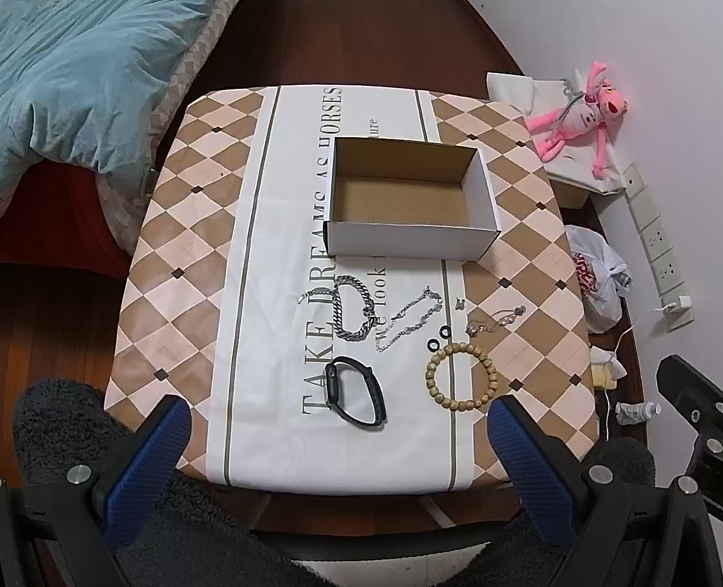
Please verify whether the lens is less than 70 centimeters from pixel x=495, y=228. Yes.
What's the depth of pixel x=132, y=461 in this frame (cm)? Approximately 7.0 centimeters.
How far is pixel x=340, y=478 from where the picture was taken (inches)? Approximately 12.5 inches.
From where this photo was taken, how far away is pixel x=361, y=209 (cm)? Approximately 42.9 centimeters.
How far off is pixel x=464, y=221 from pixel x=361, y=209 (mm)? Approximately 130 millimeters.
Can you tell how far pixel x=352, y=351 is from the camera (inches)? Approximately 14.4 inches.
